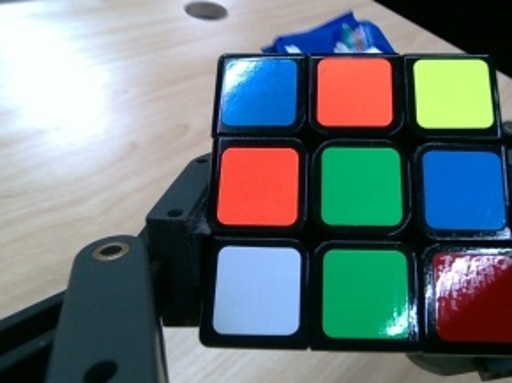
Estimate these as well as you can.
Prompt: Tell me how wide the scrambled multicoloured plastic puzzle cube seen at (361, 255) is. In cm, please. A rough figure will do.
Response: 6 cm.

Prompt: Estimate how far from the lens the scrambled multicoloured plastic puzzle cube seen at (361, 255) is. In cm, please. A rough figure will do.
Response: 8 cm.

